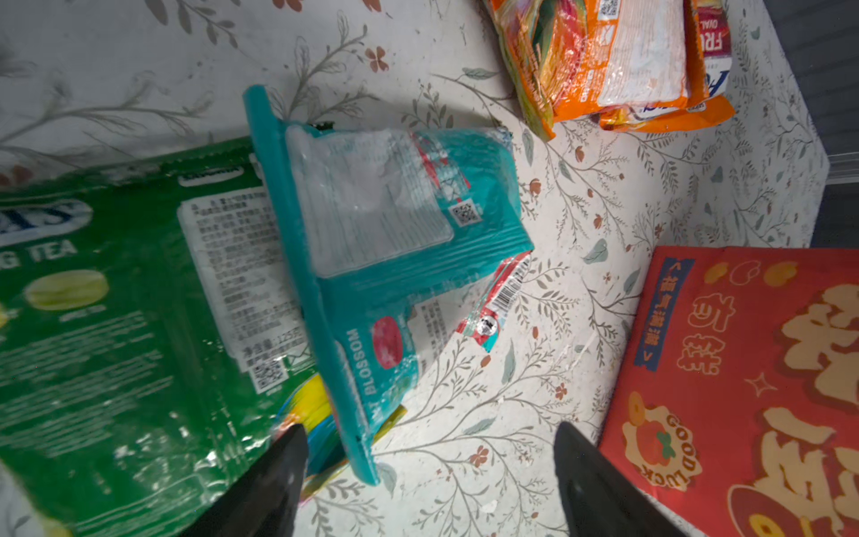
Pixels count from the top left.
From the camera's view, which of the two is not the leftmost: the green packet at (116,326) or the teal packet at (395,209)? the teal packet
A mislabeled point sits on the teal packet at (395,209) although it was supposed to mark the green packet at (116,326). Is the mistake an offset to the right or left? right
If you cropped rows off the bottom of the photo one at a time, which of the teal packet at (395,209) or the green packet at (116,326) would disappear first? the green packet
